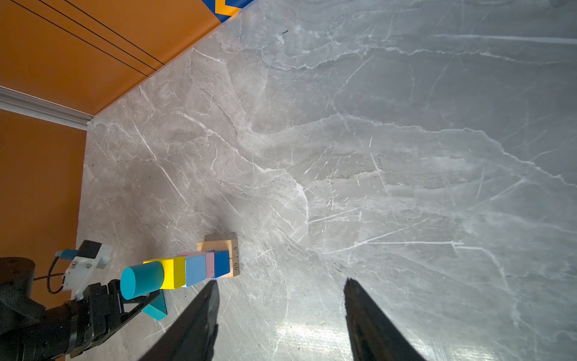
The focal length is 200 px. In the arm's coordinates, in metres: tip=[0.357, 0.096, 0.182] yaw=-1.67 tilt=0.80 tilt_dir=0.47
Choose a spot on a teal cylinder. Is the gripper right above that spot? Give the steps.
Teal cylinder: pixel (141, 280)
Where the gripper would land: (349, 244)
Error right in the image ≈ -0.187 m
Error up in the image ≈ -0.030 m
Image right, in the arm's axes = (cos(yaw), sin(yaw)) = (cos(-1.67), sin(-1.67)) = (-0.099, -0.995)
Image up, in the arm's axes = (-sin(yaw), cos(yaw)) = (0.995, -0.099)
Move = error right × image right + error up × image up = -0.187 × (-0.099, -0.995) + (-0.030) × (0.995, -0.099) = (-0.011, 0.189) m
New position = tip + move = (0.357, 0.096) + (-0.011, 0.189) = (0.346, 0.285) m
Length of the move = √((-0.011)² + 0.189²) = 0.189 m
Lined up (within 0.02 m)? 0.189 ≥ 0.02, so no
